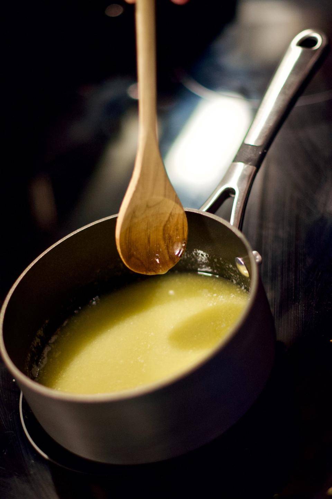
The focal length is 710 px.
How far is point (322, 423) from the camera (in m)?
0.426
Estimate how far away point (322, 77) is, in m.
0.694
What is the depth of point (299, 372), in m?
0.454
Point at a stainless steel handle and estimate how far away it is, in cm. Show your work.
Location: (269, 121)
Edge pixels: (214, 212), (316, 31)
Size in pixels = sqrt((316 - 214)^2 + (212 - 31)^2) = 208 px
Actual size ≈ 15.0 cm
Distance from the camera = focal length * actual size / size in pixels = 710 * 15.0 / 208 = 51.2 cm
